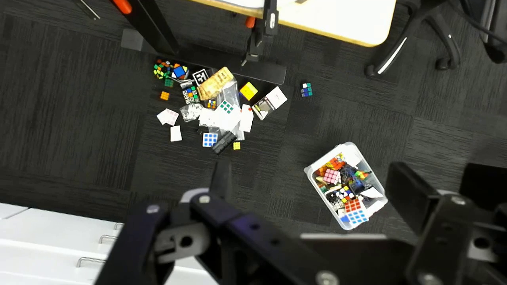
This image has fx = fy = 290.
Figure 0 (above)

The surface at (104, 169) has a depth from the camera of one hundred twenty-eight centimetres.
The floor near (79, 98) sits one hundred twenty-four centimetres from the camera.
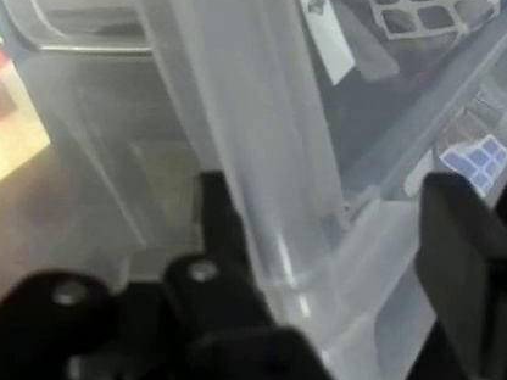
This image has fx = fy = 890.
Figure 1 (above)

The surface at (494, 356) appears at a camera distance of fourteen centimetres.
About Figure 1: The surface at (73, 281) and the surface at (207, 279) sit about two centimetres from each other.
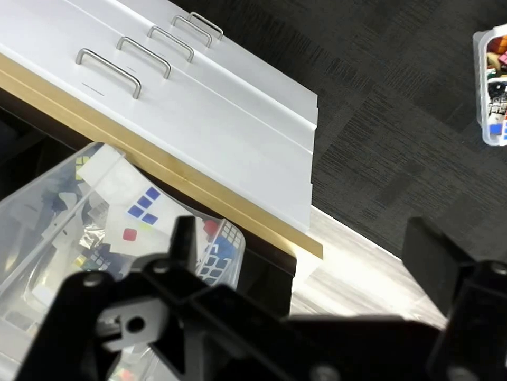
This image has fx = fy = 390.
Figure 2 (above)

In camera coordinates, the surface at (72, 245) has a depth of forty centimetres.
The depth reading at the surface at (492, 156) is one hundred thirty-six centimetres.
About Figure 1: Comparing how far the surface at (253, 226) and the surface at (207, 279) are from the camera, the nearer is the surface at (207, 279).
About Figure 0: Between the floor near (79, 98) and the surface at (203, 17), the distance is sixty-four centimetres.
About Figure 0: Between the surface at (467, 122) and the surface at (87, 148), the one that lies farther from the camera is the surface at (467, 122).
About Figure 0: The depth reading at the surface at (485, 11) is ninety-one centimetres.
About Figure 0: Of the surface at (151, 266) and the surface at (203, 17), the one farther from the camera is the surface at (203, 17).
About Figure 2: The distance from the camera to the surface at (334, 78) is one hundred thirty-one centimetres.
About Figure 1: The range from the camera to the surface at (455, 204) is sixteen centimetres.
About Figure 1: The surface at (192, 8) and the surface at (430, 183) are six centimetres apart.
